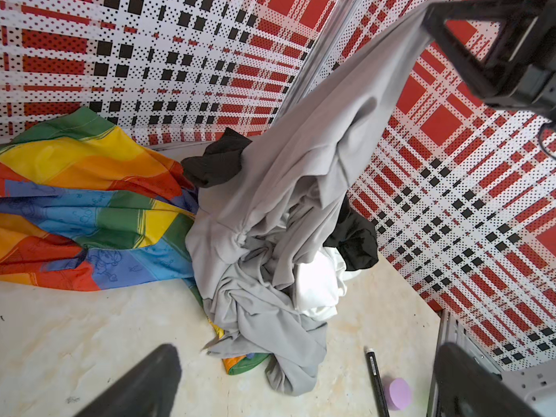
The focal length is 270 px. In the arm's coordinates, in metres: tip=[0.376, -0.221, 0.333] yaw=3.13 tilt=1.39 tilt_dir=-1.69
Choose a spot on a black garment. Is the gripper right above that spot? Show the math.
Black garment: at (353, 236)
Spot straight below the gripper: below the image
Error right in the image ≈ 0.193 m
Error up in the image ≈ 0.297 m
Image right, in the arm's axes = (cos(yaw), sin(yaw)) = (cos(3.13), sin(3.13)) = (-1.000, 0.012)
Image up, in the arm's axes = (-sin(yaw), cos(yaw)) = (-0.012, -1.000)
Move = error right · image right + error up · image up = 0.193 · (-1.000, 0.012) + 0.297 · (-0.012, -1.000) = (-0.197, -0.295) m
Goal = tip + move = (0.376, -0.221) + (-0.197, -0.295) = (0.179, -0.516) m
Length of the move = √((-0.197)² + (-0.295)²) = 0.355 m
Lined up (within 0.02 m)? 0.355 ≥ 0.02, so no
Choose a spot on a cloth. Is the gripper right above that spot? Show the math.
Cloth: at (67, 210)
Spot straight below the gripper: below the image
Error right in the image ≈ -0.215 m
Error up in the image ≈ 0.238 m
Image right, in the arm's axes = (cos(yaw), sin(yaw)) = (cos(3.13), sin(3.13)) = (-1.000, 0.012)
Image up, in the arm's axes = (-sin(yaw), cos(yaw)) = (-0.012, -1.000)
Move = error right · image right + error up · image up = -0.215 · (-1.000, 0.012) + 0.238 · (-0.012, -1.000) = (0.212, -0.241) m
Goal = tip + move = (0.376, -0.221) + (0.212, -0.241) = (0.588, -0.462) m
Length of the move = √(0.212² + (-0.241)²) = 0.321 m
Lined up (within 0.02 m)? 0.321 ≥ 0.02, so no
